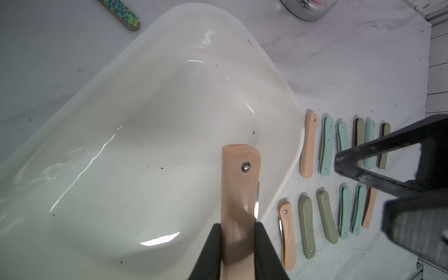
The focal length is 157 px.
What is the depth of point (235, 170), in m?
0.078
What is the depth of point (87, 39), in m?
0.138
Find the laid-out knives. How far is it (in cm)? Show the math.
Location: (308, 145)
Endpoints: (305, 178), (311, 111)
Size in the image = √((311 − 305)² + (178 − 111)²) = 67 px
Real size ≈ 10.2 cm
Distance = focal length × real size ÷ size in the image = 157 × 10.2 ÷ 67 = 23.9 cm
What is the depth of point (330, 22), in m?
0.276
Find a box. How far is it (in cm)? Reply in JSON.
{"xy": [121, 145], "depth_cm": 14.9}
